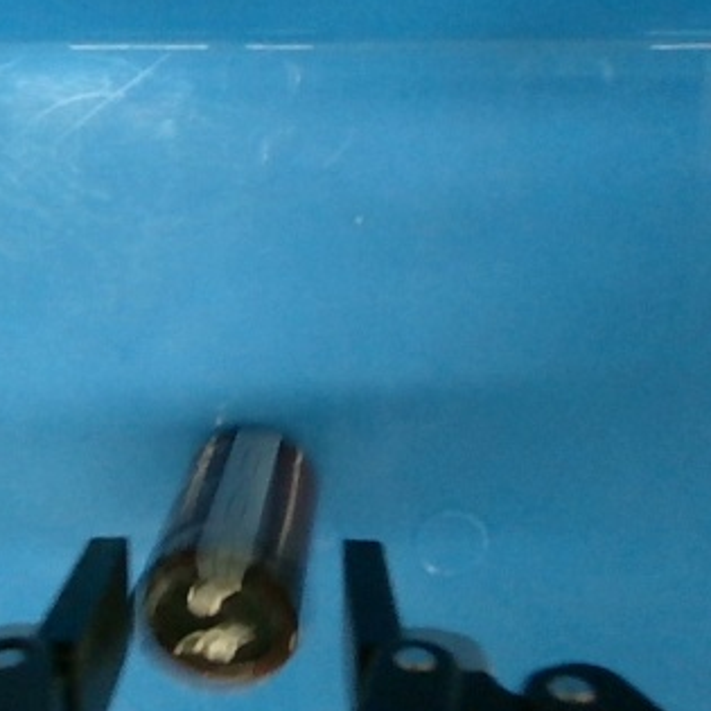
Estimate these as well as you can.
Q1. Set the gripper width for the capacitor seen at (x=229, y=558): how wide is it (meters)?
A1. ~0.026 meters

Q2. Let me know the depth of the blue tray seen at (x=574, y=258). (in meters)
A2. ~0.175 meters

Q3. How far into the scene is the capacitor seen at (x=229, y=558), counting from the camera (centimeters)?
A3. ~14.8 centimeters

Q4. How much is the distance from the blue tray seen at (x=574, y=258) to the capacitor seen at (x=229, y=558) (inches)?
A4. ~3.5 inches

